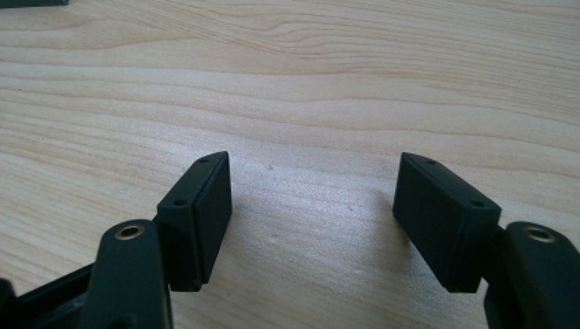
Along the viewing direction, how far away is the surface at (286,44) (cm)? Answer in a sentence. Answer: Looking through the camera, the surface at (286,44) is about 15.1 centimeters away.
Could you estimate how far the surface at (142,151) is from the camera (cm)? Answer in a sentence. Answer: The surface at (142,151) appears at a camera distance of 12.0 centimeters.
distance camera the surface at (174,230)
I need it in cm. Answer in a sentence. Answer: The surface at (174,230) sits 6.5 centimeters from the camera.
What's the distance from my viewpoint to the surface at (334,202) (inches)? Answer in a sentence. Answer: In camera coordinates, the surface at (334,202) has a depth of 4.4 inches.
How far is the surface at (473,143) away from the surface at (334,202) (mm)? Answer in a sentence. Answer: The segment joining the surface at (473,143) and the surface at (334,202) has a length of 67 millimeters.
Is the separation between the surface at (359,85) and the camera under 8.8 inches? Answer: yes
